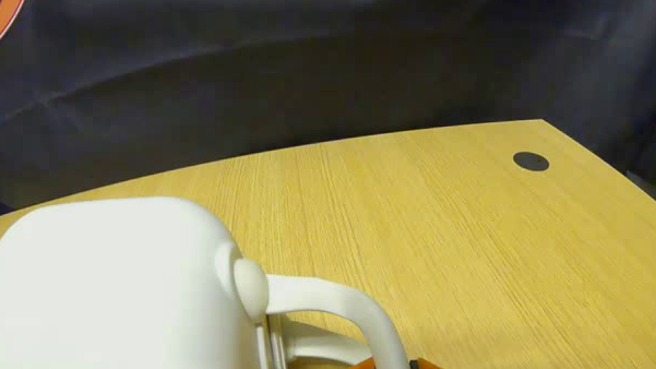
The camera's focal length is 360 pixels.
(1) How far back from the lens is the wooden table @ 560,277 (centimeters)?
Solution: 26.5
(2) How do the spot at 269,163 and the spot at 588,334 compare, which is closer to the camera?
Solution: spot at 588,334
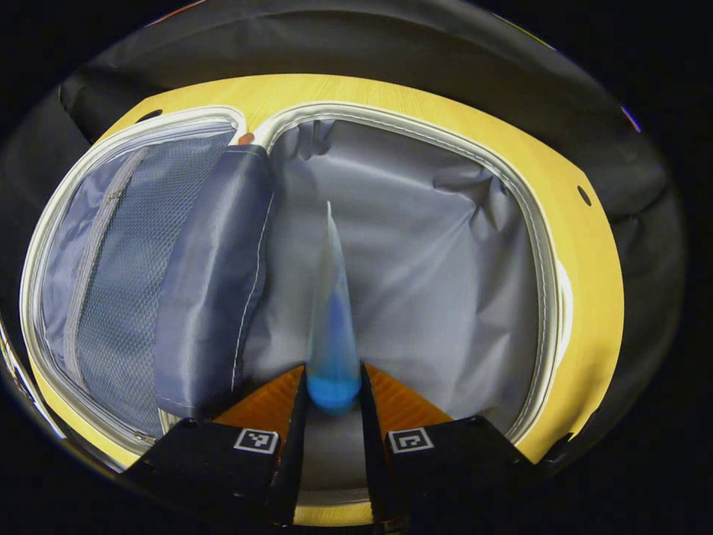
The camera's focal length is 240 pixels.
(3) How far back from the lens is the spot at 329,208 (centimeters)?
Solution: 16.2
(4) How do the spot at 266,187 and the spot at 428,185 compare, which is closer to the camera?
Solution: spot at 266,187
